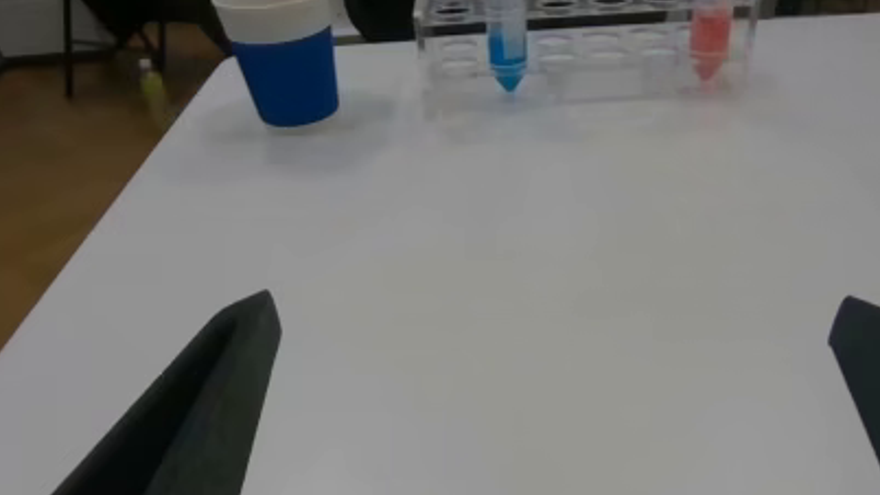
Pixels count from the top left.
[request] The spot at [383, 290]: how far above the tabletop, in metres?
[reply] about 0.00 meters
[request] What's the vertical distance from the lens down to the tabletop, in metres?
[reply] about 0.22 meters
